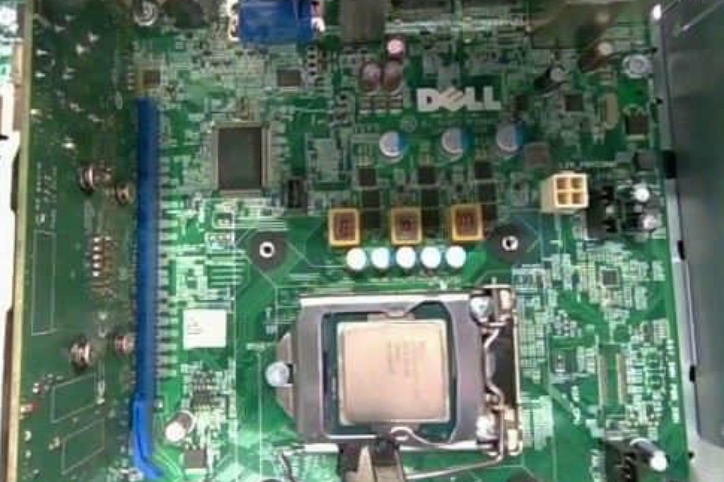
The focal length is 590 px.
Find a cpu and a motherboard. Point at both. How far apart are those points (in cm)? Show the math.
Cpu: at (391, 370), depth ≈ 17.5 cm
Motherboard: at (302, 114), depth ≈ 19.0 cm
Gap across the image ≈ 8.3 cm
Depth gap = 19.0 - 17.5 = 1.5 cm
Total distance = sqrt(gap across the image^2 + depth gap^2) = sqrt(8.3^2 + 1.5^2) = 8.4 cm
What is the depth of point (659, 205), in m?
0.18
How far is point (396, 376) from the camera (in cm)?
17.5
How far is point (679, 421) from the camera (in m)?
0.18
